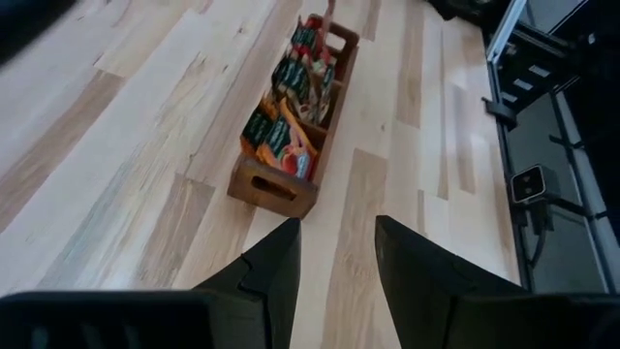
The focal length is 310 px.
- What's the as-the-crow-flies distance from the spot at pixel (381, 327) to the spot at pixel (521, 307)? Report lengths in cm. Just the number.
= 28.0
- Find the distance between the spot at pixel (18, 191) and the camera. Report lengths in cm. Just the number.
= 25.2
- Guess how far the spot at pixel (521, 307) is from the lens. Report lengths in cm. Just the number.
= 4.2
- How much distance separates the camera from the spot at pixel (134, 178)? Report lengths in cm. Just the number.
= 28.6
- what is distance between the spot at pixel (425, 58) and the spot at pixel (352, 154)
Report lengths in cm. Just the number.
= 27.8
